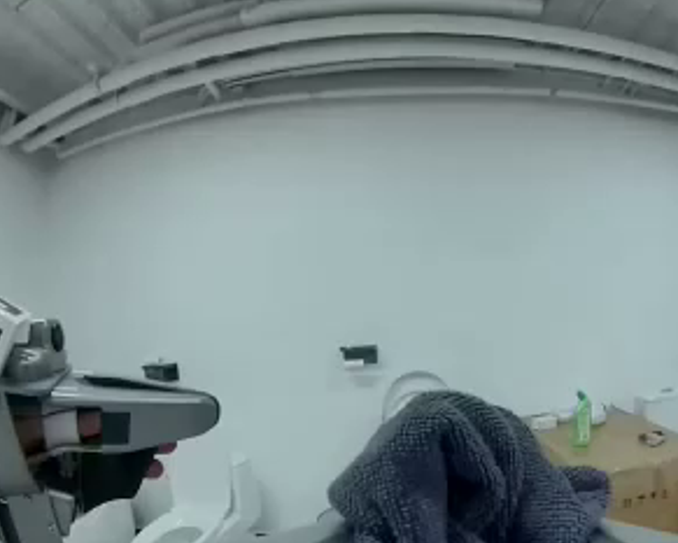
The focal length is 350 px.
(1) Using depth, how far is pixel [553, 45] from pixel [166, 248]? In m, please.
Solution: 2.30 meters
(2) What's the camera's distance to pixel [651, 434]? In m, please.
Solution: 0.92 meters
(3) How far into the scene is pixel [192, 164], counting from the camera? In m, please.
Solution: 2.15 meters
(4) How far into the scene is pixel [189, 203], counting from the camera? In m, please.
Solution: 2.11 meters
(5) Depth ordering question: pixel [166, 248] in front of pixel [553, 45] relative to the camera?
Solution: no
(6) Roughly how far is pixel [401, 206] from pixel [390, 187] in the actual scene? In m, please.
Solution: 0.12 meters
